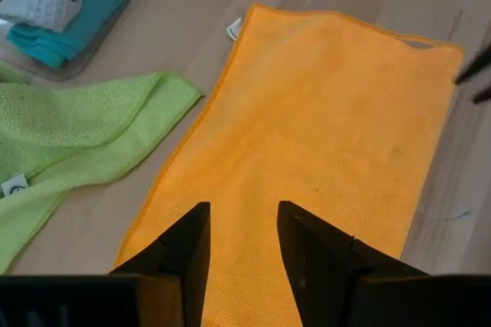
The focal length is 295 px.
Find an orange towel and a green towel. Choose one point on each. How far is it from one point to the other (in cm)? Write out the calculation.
Orange towel: pixel (319, 136), depth ~ 26.3 cm
Green towel: pixel (39, 144), depth ~ 25.4 cm
Offset in the image plane ~ 24.6 cm
Depth offset = 26.3 - 25.4 = 0.9 cm
Distance = sqrt(offset in the image plane**2 + depth offset**2) = sqrt(24.6**2 + 0.9**2) = 24.6 cm
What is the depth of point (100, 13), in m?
0.295
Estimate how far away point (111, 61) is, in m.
0.306
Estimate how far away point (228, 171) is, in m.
0.258
